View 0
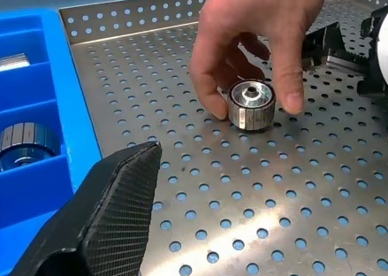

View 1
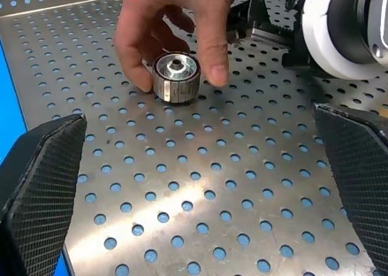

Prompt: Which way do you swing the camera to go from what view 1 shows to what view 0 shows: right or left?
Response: left

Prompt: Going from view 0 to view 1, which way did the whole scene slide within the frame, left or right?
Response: left

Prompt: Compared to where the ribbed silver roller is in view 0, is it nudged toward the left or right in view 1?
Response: left

